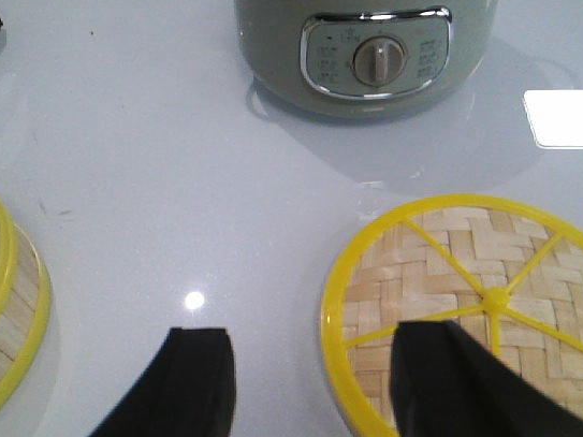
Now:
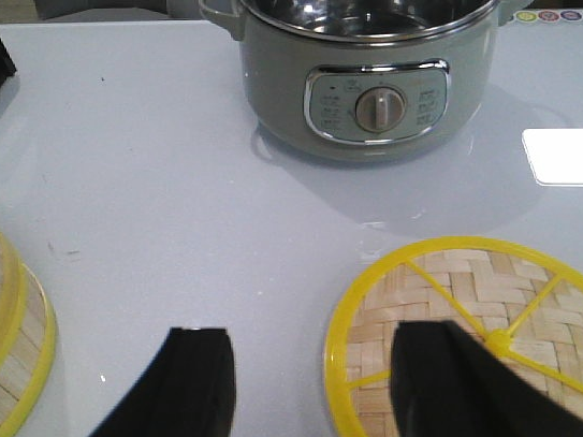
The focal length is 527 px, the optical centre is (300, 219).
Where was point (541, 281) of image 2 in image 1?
[541, 239]
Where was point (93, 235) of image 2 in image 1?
[86, 195]
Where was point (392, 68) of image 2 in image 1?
[392, 15]
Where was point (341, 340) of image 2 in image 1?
[338, 300]
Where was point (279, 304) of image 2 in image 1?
[275, 263]
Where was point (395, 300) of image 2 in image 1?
[393, 258]
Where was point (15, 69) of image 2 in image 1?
[1, 22]
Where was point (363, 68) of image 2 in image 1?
[362, 16]
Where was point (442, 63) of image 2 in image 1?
[445, 11]
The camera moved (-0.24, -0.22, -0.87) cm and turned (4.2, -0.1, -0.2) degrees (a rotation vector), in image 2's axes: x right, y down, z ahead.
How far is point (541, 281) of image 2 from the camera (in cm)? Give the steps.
Same point in image 1: (541, 239)
Lens distortion: small
Without the rotation = (541, 239) rotated by (-4.2, 0.1, 0.2) degrees = (543, 279)
Disparity in x = 543 - 541 = 2 px, too small to triangulate
Depth ≈ 38.8 cm
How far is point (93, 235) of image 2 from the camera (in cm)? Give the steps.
Same point in image 1: (86, 195)
Lens distortion: small
Without the rotation = (86, 195) rotated by (-4.2, 0.1, 0.2) degrees = (87, 233)
Disparity in x = 87 - 93 = -6 px, too small to triangulate
Depth ≈ 47.2 cm
